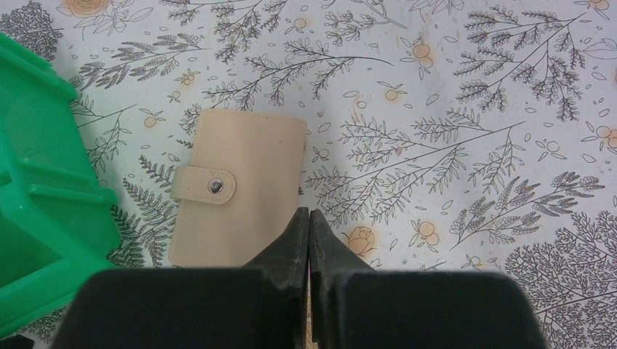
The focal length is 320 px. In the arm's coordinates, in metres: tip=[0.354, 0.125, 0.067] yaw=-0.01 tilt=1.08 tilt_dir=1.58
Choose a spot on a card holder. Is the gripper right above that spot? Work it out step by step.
Card holder: at (233, 189)
Going straight down, the gripper lands at: (315, 225)
Error right in the image ≈ -0.050 m
Error up in the image ≈ 0.021 m
Image right, in the arm's axes = (cos(yaw), sin(yaw)) = (cos(-0.01), sin(-0.01)) = (1.000, -0.010)
Image up, in the arm's axes = (-sin(yaw), cos(yaw)) = (0.010, 1.000)
Move = error right · image right + error up · image up = -0.050 · (1.000, -0.010) + 0.021 · (0.010, 1.000) = (-0.050, 0.022) m
Goal = tip + move = (0.354, 0.125) + (-0.050, 0.022) = (0.304, 0.147) m
Length of the move = √((-0.050)² + 0.022²) = 0.055 m
Lined up (within 0.02 m)? 0.055 ≥ 0.02, so no
